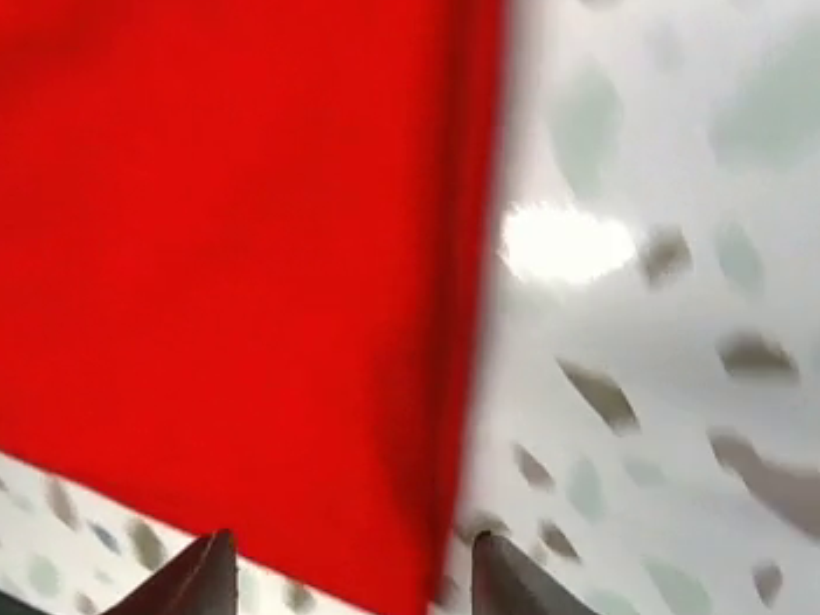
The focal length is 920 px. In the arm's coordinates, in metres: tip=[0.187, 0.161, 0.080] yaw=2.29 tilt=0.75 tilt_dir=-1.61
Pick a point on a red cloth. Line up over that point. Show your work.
Red cloth: at (167, 115)
Where the gripper would land: (522, 428)
Offset right in the image ≈ -0.086 m
Offset up in the image ≈ 0.062 m
Image right, in the arm's axes = (cos(yaw), sin(yaw)) = (cos(2.29), sin(2.29)) = (-0.659, 0.752)
Image up, in the arm's axes = (-sin(yaw), cos(yaw)) = (-0.752, -0.659)
Move = offset right × image right + offset up × image up = -0.086 × (-0.659, 0.752) + 0.062 × (-0.752, -0.659) = (0.010, -0.106) m
Target = tip + move = (0.187, 0.161) + (0.010, -0.106) = (0.197, 0.055) m
Distance to move = √(0.010² + (-0.106)²) = 0.106 m
Lined up already (within 0.02 m)? 0.106 ≥ 0.02, so no
